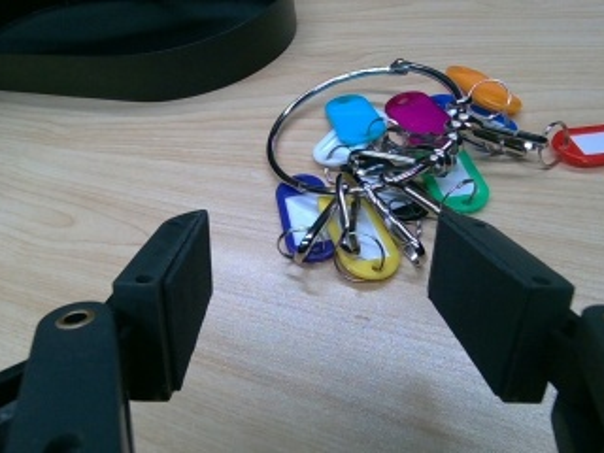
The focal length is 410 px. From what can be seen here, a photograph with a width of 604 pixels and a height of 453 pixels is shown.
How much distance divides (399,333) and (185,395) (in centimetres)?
7.0

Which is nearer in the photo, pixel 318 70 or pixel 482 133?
pixel 482 133

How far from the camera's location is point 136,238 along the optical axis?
0.173m

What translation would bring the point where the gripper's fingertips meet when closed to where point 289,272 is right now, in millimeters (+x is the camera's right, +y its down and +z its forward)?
(-10, 11, 40)

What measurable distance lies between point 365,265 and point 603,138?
0.380 ft

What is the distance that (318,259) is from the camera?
0.150 meters

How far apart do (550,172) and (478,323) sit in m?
0.116

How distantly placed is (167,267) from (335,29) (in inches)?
9.86

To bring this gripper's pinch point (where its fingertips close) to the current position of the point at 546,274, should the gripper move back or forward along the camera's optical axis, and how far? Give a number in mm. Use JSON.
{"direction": "back", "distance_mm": 41}

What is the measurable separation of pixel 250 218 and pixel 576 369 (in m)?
0.128

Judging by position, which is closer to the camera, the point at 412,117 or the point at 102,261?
the point at 102,261

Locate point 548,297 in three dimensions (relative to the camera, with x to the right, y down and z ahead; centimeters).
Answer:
(4.0, 1.2, 6.8)

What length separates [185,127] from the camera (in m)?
0.223

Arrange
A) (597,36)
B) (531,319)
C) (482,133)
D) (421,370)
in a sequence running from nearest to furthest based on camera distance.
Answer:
(531,319), (421,370), (482,133), (597,36)

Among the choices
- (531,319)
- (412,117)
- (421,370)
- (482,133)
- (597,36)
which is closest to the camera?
(531,319)

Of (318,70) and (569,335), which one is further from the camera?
(318,70)

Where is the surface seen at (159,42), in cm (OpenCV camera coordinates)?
(-10.6, -13.7, 30.0)

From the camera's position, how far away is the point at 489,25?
0.824 ft

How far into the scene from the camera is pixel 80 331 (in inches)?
2.42

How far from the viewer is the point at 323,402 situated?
0.121 metres

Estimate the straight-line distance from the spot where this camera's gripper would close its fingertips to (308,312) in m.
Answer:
0.037

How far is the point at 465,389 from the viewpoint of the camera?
0.390 ft

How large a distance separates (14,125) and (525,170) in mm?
287

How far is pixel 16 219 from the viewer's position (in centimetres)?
19.2

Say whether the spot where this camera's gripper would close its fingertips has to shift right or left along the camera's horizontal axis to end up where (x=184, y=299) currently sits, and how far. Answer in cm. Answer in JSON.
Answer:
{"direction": "left", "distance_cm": 2.8}

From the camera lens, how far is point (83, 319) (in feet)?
0.215

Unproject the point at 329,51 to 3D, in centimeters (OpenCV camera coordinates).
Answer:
(1.7, -10.9, 25.6)
